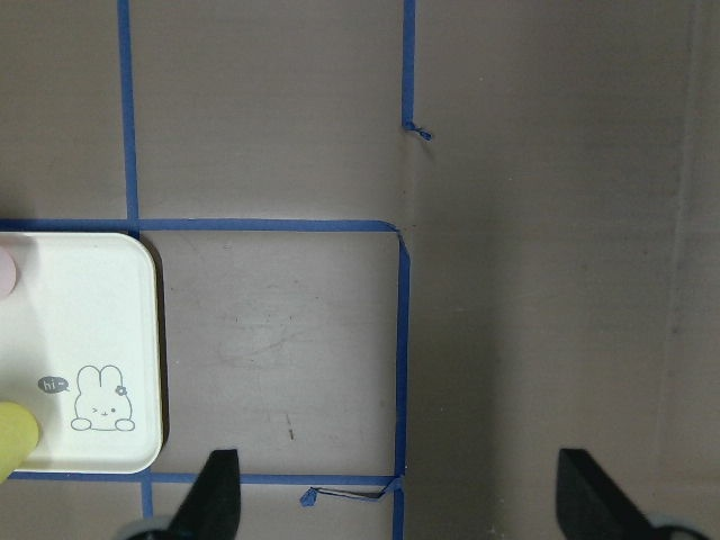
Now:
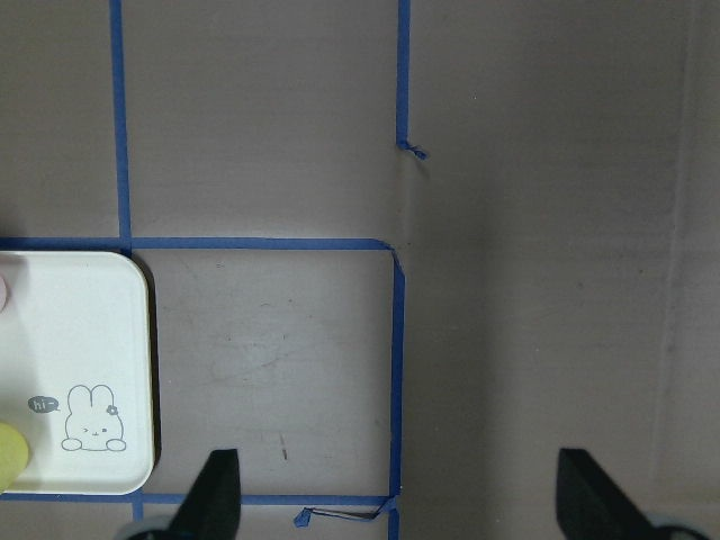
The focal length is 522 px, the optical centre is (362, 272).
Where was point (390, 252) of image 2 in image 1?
[396, 234]
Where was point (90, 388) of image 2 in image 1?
[99, 369]
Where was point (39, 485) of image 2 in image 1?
[49, 464]
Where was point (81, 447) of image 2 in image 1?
[90, 426]
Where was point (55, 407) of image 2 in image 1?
[65, 388]
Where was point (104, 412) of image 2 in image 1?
[112, 392]
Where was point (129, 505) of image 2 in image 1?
[138, 485]
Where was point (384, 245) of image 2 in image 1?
[389, 227]
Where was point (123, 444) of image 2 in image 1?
[131, 424]
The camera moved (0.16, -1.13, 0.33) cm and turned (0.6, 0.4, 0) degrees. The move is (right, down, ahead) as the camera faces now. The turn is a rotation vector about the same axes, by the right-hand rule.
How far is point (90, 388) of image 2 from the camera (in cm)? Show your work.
Same point in image 1: (99, 369)
Lens distortion: small
Without the rotation = (99, 369) rotated by (-0.6, -0.4, 0) degrees = (94, 375)
Disparity in y = 375 − 388 = -13 px
Pixels from centre = 375 − 272 = 103 px
Depth = (focal length × move down − pixels from centre × move ahead) / disparity = (522 × (-1.13) − 103 × 0.33) / (-13) = (-589.86 − 33.99) / (-13) = -623.85 / (-13) = 48.0 cm
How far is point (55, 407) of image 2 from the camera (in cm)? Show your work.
Same point in image 1: (65, 388)
Lens distortion: small
Without the rotation = (65, 388) rotated by (-0.6, -0.4, 0) degrees = (59, 394)
Disparity in y = 394 − 407 = -13 px
Pixels from centre = 394 − 272 = 122 px
Depth = (focal length × move down − pixels from centre × move ahead) / disparity = (522 × (-1.13) − 122 × 0.33) / (-13) = (-589.86 − 40.26) / (-13) = -630.12 / (-13) = 48.5 cm
